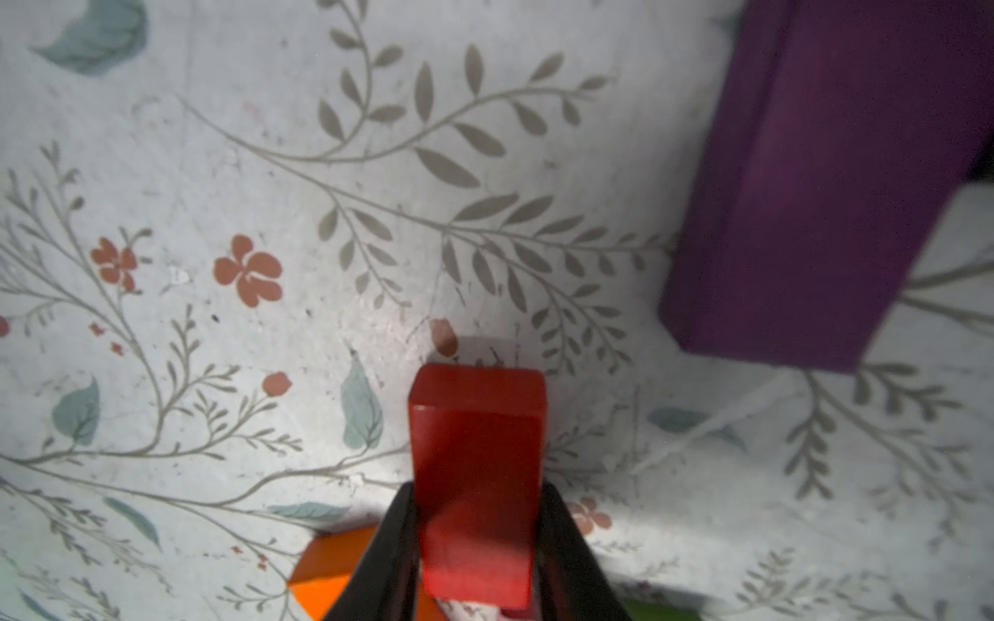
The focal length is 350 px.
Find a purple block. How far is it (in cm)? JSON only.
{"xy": [854, 128], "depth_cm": 4.6}
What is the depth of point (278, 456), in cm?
10.2
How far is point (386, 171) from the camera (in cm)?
6.9
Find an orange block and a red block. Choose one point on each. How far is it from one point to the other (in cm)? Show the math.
Orange block: pixel (329, 559), depth ≈ 10.4 cm
Red block: pixel (478, 410), depth ≈ 7.1 cm
Difference across the image ≈ 6.8 cm
Depth difference = 10.4 - 7.1 = 3.3 cm
Straight-line distance = √(difference across the image² + depth difference²) = √(6.8² + 3.3²) = 7.6 cm
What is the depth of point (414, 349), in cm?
8.3
